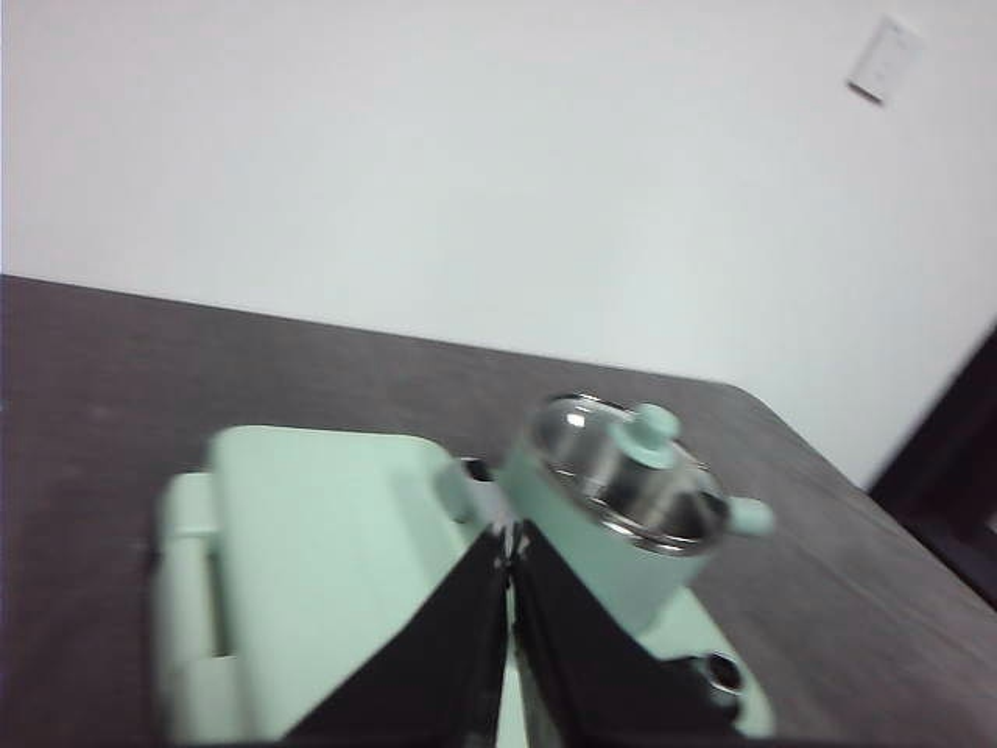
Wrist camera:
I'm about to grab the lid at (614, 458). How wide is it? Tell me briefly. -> Close to 5.6 inches.
